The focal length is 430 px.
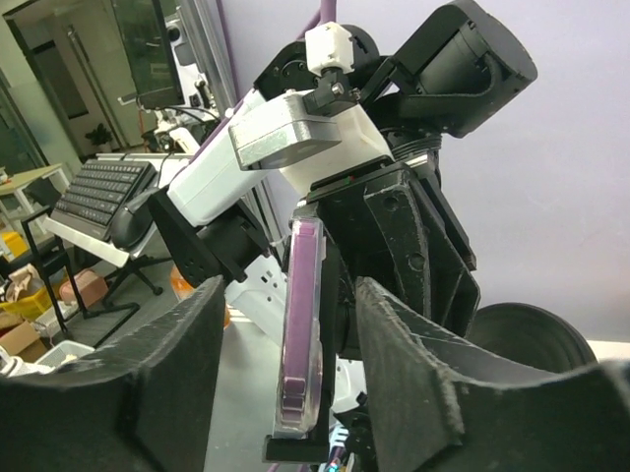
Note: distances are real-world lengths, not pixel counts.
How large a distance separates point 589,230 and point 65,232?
2.772ft

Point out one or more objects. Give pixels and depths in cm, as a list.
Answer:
- purple-cased phone [303,315]: 14.6 cm

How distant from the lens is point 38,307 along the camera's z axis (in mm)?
2698

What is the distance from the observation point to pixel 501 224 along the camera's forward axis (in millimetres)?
669

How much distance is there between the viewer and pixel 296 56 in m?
0.28

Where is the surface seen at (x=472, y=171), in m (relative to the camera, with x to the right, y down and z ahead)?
(0.234, -0.096, 0.642)

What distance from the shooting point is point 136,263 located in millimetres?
3025

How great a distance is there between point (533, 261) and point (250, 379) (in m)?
0.51

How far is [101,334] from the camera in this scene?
2.53 meters

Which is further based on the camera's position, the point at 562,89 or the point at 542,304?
the point at 542,304

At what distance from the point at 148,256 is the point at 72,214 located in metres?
2.43

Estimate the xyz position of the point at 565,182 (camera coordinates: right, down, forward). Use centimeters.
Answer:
(34.7, -7.4, 60.4)

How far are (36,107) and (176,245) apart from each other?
214.54 inches

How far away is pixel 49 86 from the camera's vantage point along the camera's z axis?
15.424 ft

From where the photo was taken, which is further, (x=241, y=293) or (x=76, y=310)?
(x=76, y=310)

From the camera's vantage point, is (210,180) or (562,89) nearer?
(210,180)

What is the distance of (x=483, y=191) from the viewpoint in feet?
2.14

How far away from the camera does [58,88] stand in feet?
15.50
